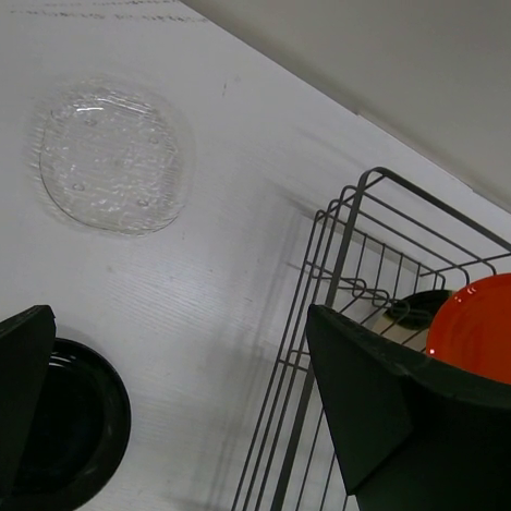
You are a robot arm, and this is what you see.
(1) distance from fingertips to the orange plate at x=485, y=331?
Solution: It's 38.5 cm.
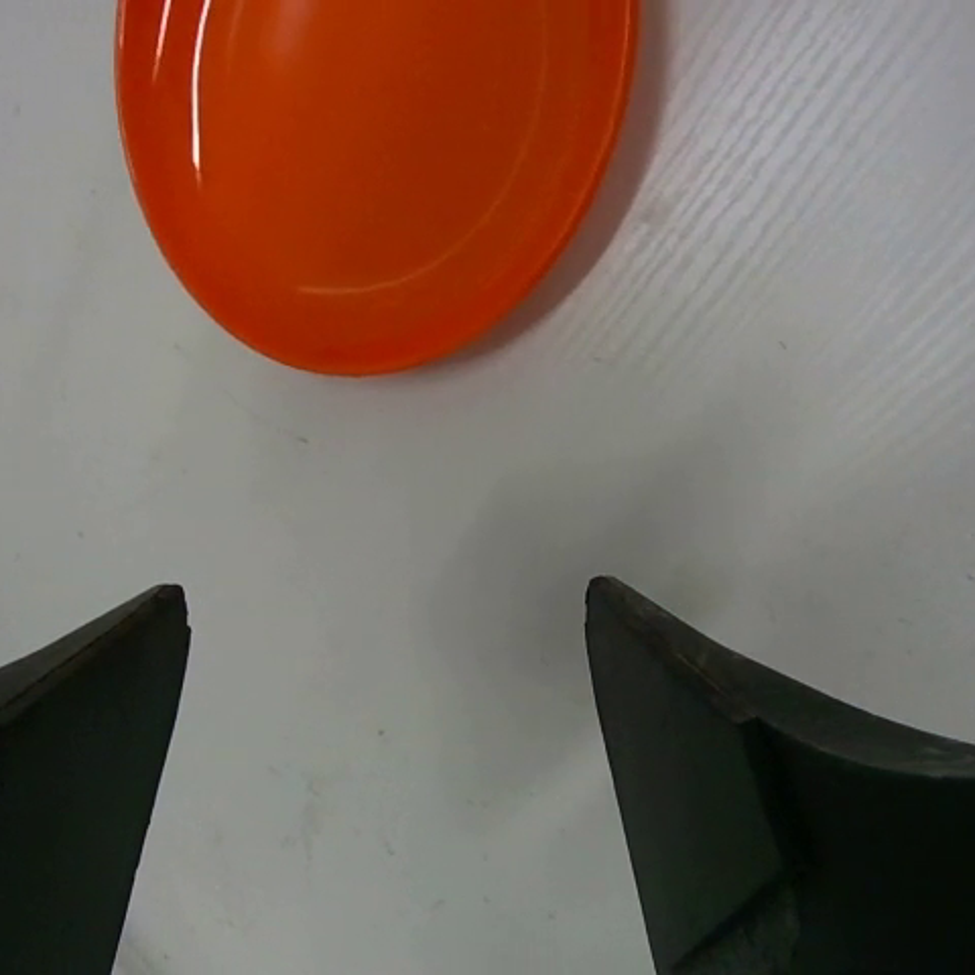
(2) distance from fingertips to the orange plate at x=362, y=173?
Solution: It's 11.9 cm.
